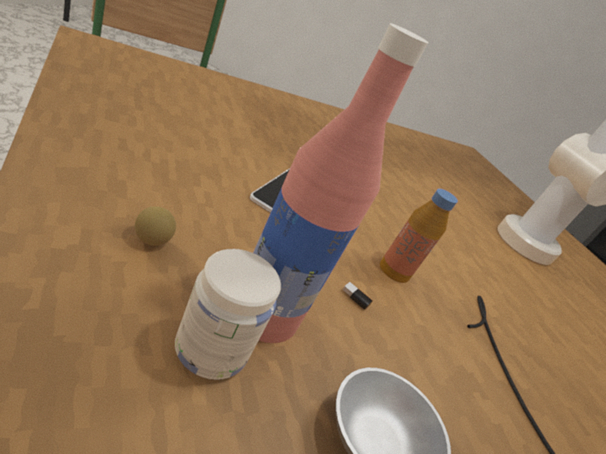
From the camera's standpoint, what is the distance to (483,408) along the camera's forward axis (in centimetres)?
47.5

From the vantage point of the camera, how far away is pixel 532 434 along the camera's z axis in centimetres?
47.3

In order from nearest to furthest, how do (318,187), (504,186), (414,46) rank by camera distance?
(414,46) → (318,187) → (504,186)

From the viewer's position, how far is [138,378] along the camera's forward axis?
0.35 metres

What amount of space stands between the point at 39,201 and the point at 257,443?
336 millimetres

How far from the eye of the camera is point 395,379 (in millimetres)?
416

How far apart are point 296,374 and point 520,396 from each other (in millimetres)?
287

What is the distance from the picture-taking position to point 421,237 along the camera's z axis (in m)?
0.56

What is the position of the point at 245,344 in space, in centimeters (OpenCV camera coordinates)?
(-4.7, 9.6, 34.8)

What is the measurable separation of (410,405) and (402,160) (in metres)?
0.70

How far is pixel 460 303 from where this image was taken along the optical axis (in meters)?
0.63

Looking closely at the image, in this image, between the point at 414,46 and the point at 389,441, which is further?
the point at 389,441

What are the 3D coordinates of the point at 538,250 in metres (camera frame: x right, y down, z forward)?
(0.456, 0.045, 0.830)

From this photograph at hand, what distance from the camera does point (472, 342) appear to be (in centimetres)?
56.2

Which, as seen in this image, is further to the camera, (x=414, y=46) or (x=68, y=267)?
(x=68, y=267)

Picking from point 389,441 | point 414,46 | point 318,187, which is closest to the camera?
point 414,46

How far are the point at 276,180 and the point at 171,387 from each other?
1.288 ft

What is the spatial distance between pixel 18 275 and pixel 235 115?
0.54 metres

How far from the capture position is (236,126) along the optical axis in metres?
0.80

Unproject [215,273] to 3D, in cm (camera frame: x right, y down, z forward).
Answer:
(-6.8, 3.6, 33.1)

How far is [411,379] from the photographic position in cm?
46.7

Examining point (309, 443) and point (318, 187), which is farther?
point (309, 443)

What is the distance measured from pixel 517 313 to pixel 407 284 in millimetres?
201
